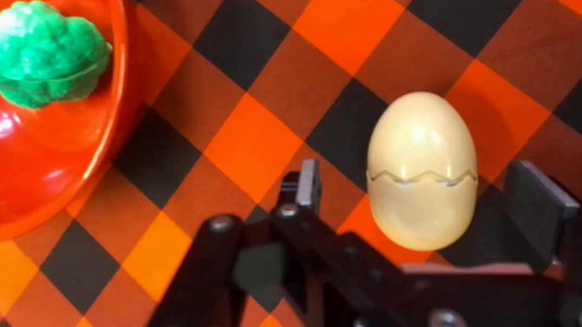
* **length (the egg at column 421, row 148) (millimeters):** 65
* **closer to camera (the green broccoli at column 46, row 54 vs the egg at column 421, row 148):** egg
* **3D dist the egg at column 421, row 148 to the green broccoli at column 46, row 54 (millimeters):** 175
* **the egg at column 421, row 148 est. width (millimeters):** 44
